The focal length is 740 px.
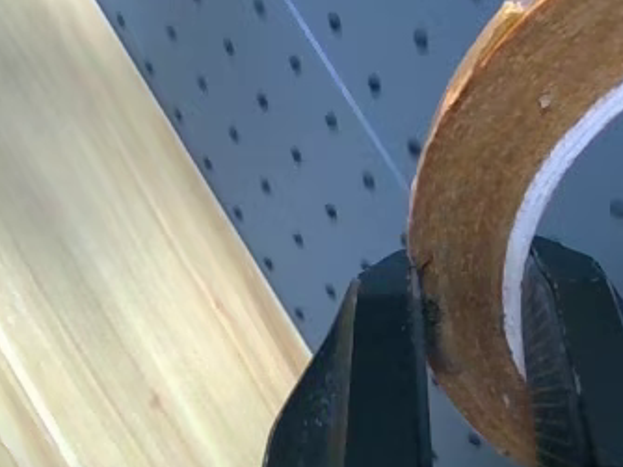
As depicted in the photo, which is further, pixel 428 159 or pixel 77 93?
pixel 77 93

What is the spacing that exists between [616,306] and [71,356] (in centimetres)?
21.9

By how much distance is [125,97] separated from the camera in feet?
1.021

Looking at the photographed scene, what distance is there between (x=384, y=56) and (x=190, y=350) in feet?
0.443

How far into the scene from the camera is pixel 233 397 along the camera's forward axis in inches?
11.17

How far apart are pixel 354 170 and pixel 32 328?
12.0 centimetres

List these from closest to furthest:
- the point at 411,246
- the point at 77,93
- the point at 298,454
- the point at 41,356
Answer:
the point at 298,454 < the point at 411,246 < the point at 41,356 < the point at 77,93

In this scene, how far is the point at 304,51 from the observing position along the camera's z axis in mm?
237

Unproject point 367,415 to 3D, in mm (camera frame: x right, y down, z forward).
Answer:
(5, 17, 68)

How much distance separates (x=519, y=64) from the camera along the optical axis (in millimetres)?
77

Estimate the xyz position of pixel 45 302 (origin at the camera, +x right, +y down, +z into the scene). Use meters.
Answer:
(-0.090, 0.023, 0.264)

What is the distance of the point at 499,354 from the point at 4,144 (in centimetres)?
23.0

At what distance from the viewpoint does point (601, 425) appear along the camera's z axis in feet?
0.209

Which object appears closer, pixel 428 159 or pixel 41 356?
pixel 428 159

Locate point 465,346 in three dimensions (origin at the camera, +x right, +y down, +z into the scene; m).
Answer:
(0.021, 0.016, 0.099)

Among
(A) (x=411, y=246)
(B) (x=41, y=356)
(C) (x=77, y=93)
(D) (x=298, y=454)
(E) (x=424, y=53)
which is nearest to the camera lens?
(D) (x=298, y=454)

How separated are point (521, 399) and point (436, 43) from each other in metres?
0.124

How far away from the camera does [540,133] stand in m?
0.082

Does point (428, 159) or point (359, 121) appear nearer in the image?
point (428, 159)

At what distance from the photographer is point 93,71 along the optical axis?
0.309 m

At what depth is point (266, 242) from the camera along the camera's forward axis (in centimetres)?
28.9

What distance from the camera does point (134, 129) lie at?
0.308 meters
